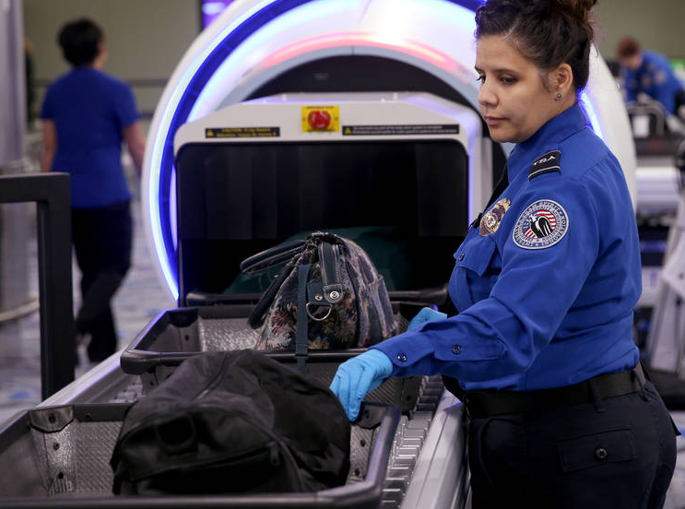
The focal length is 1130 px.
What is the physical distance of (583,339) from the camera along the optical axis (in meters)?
1.73

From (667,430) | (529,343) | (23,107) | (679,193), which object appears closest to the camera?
(529,343)

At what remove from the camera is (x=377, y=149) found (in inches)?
105

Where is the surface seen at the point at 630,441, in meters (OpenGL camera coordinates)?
(0.46, -0.30, -1.78)

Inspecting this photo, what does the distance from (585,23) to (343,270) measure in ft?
1.94

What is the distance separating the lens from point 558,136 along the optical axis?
1.74m

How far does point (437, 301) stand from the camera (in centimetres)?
236

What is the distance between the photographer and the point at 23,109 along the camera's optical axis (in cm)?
602

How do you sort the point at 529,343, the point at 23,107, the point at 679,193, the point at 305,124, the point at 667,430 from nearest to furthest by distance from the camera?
the point at 529,343 → the point at 667,430 → the point at 305,124 → the point at 679,193 → the point at 23,107

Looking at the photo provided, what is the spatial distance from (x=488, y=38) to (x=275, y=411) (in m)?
0.66

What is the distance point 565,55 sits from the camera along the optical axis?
67.2 inches

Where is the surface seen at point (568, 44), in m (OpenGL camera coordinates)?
(0.34, 0.32, -1.71)

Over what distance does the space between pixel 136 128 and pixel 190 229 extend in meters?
3.17

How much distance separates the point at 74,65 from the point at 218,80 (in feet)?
9.22

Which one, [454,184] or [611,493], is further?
[454,184]

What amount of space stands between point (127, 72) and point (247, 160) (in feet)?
74.4

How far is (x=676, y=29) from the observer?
2383 cm

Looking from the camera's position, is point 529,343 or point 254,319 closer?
point 529,343

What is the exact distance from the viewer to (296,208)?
2.64m

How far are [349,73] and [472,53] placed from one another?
386mm

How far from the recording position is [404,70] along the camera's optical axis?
3093 mm

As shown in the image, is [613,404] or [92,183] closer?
[613,404]

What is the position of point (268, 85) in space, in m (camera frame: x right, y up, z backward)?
(-0.20, 0.47, -3.14)
